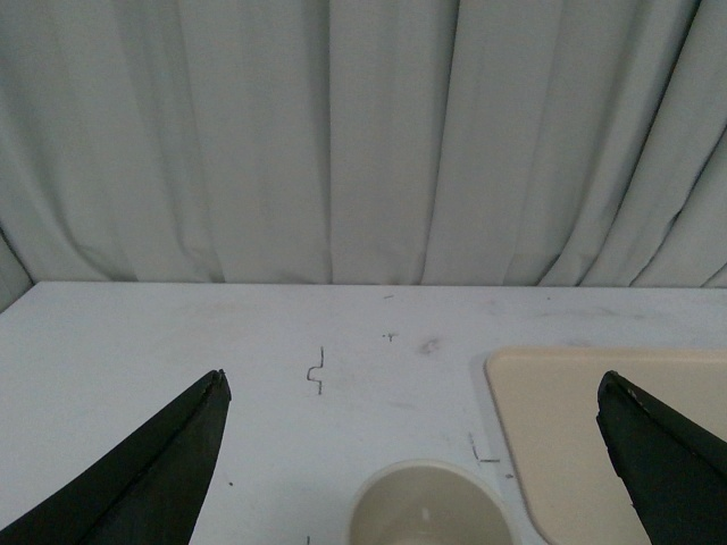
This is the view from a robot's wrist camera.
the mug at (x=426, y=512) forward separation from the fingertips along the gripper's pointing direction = 0.103 metres
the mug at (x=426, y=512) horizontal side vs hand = Right
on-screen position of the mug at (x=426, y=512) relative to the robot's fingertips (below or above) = Below
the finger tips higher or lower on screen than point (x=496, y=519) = Higher
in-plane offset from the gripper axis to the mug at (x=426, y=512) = Right: 0.033 metres, down: 0.213 metres
